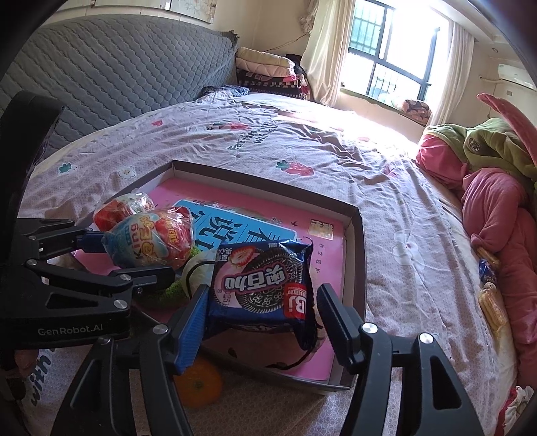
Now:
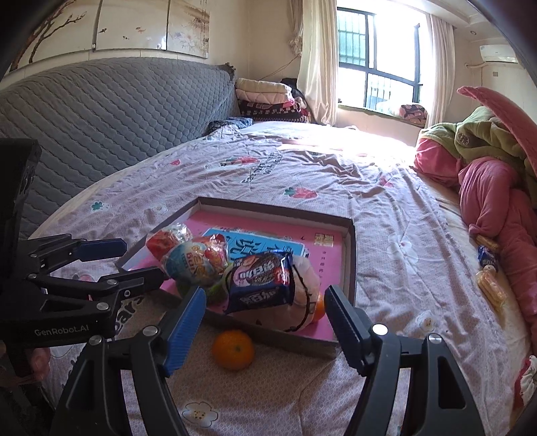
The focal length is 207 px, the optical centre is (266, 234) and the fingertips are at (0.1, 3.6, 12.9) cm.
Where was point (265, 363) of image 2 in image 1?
[236, 398]
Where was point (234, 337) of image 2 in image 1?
[192, 369]
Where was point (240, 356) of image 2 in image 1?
[202, 393]
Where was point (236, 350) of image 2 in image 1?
[196, 387]
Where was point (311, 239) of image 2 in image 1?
[306, 227]
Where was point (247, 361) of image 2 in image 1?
[212, 398]
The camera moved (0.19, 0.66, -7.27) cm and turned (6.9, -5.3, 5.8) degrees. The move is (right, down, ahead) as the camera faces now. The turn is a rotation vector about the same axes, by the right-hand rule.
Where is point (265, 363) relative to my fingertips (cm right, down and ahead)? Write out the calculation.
Match in image 1: (236, 398)
Lens distortion: too large to triangulate
Estimated depth ≈ 16.9 cm
Right of the camera ≈ -0.1 cm
Down from the camera ≈ 12.2 cm
Offset = (right, down, depth) - fingertips = (-0.1, 12.2, 16.9) - (0.1, 3.6, 12.9) = (-0.2, 8.6, 4.0) cm
Between the fingers? no
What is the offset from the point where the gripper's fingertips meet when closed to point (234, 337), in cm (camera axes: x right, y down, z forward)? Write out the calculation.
Match in image 1: (192, 369)
Lens distortion: too large to triangulate
Estimated depth ≈ 16.7 cm
Right of the camera ≈ -2.9 cm
Down from the camera ≈ 9.2 cm
Offset = (right, down, depth) - fingertips = (-2.9, 9.2, 16.7) - (0.1, 3.6, 12.9) = (-3.0, 5.6, 3.8) cm
Between the fingers? no
